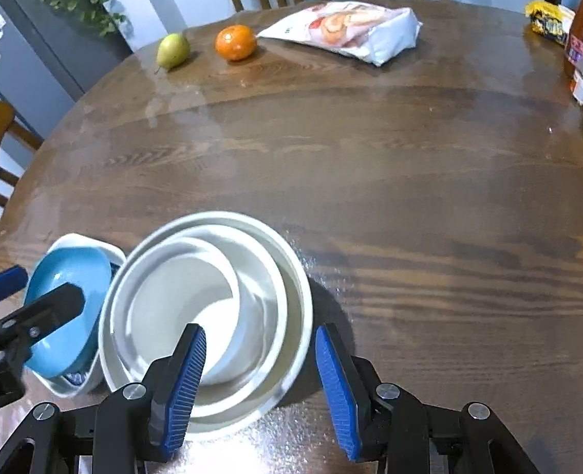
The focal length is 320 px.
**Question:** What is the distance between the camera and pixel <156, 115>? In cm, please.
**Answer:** 39.2 centimetres

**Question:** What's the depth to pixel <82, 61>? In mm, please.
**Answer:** 976 millimetres

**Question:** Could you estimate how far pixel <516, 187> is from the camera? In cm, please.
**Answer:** 22.6 centimetres

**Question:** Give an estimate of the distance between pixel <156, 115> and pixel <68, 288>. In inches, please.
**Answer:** 13.3 inches

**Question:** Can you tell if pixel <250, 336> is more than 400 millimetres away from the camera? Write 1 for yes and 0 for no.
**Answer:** 0

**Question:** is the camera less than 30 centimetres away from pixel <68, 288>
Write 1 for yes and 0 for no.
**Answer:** 1

